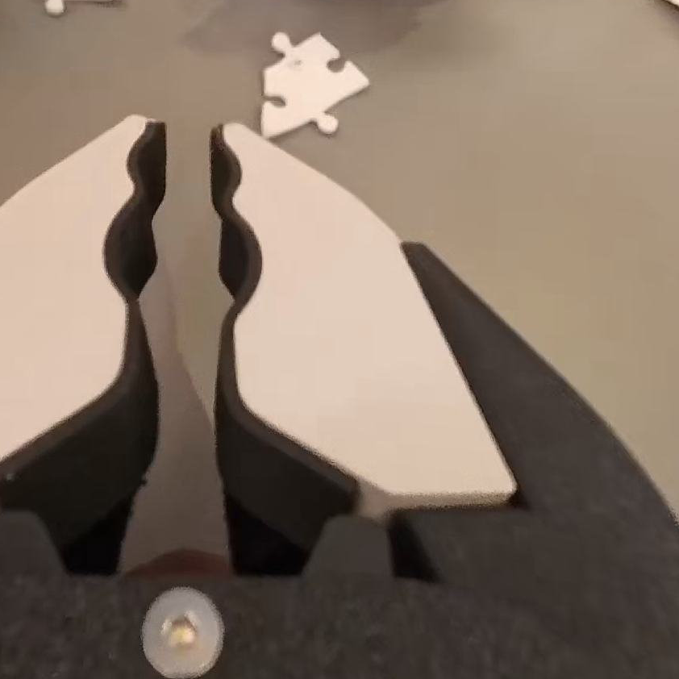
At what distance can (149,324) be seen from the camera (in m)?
0.167

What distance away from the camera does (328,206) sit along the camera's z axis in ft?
0.334

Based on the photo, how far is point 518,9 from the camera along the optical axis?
0.223 m

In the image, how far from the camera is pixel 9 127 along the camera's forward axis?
0.535ft
